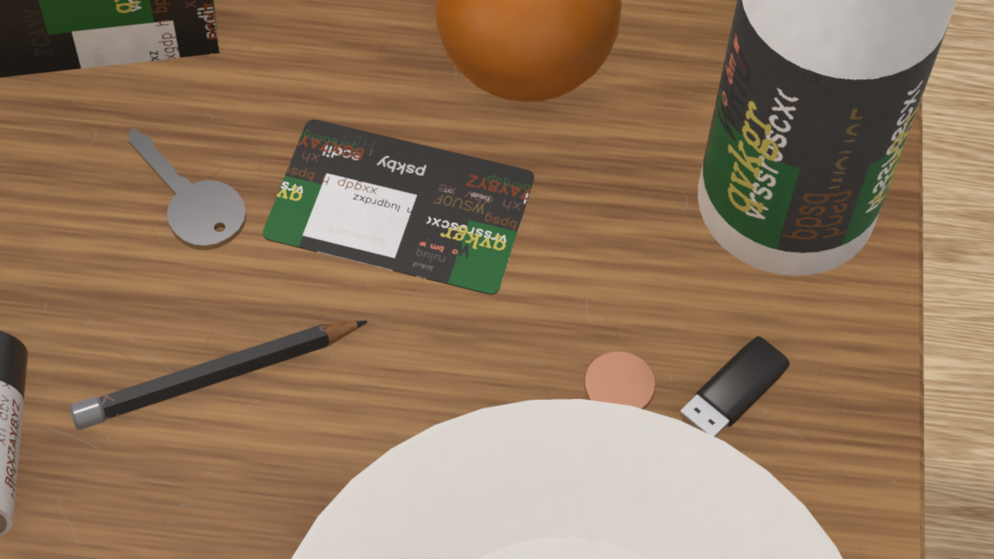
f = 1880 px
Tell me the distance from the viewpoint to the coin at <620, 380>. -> The coin at <620, 380> lies at roughly 63 centimetres from the camera.
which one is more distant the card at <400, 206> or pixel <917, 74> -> Comparing the card at <400, 206> with pixel <917, 74>, the object at greater depth is the card at <400, 206>.
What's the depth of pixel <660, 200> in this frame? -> Relative to the camera, pixel <660, 200> sits at a depth of 67 centimetres.
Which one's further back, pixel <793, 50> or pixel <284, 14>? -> Between pixel <793, 50> and pixel <284, 14>, the greater distance from the camera belongs to pixel <284, 14>.
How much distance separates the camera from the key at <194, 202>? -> The camera is separated from the key at <194, 202> by 66 centimetres.
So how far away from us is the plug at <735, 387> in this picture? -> By my estimate, the plug at <735, 387> is 62 centimetres from the camera.
